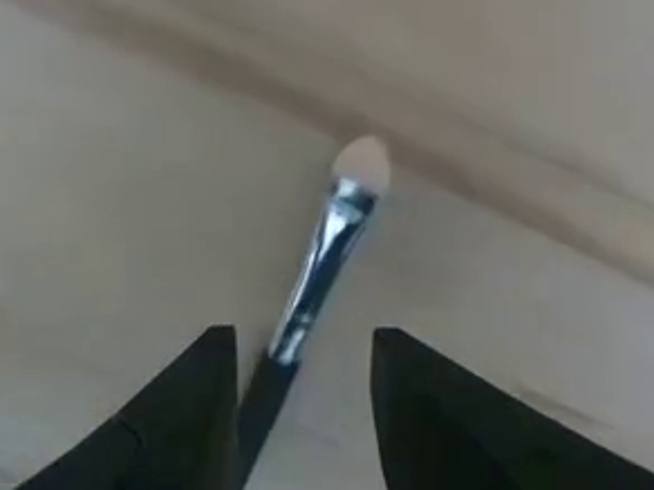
<question>Distance of the spot at (220, 227) relative to the spot at (328, 475)? Report lengths in centimetres. Format: JSON</question>
<answer>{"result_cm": 4.8}</answer>
<question>What is the distance between the camera and the thin brush at (323, 247)? Report lengths in centimetres. Format: JSON</question>
<answer>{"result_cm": 11.6}</answer>
<question>Please tell me the depth of the spot at (370, 213) as seen from the camera. Report lengths in centimetres. Format: JSON</question>
<answer>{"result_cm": 11.6}</answer>
<question>I'd like the distance from the camera to the spot at (157, 238). Report lengths in centimetres. Format: JSON</question>
<answer>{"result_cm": 11.4}</answer>
<question>distance from the thin brush at (323, 247) to the spot at (370, 213)? Report lengths in centimetres. Format: JSON</question>
<answer>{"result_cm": 0.9}</answer>
<question>From this vantage point, how far off is the spot at (352, 106)? Report lengths in centimetres. Format: JSON</question>
<answer>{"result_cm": 11.1}</answer>
<question>From the camera's point of view, is the spot at (166, 104) or the spot at (328, 475) farther away? Format: JSON</question>
<answer>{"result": "spot at (328, 475)"}</answer>
